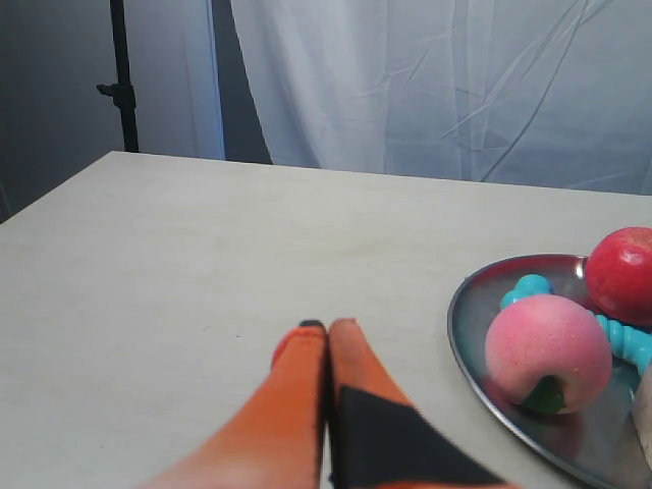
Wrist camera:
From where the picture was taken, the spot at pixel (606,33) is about twenty-eight inches away.
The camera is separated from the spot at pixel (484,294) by seventeen inches.
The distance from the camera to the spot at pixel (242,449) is three inches.
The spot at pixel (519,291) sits seventeen inches from the camera.
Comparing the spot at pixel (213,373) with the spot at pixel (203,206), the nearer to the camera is the spot at pixel (213,373).
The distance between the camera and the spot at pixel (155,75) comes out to thirty-nine inches.
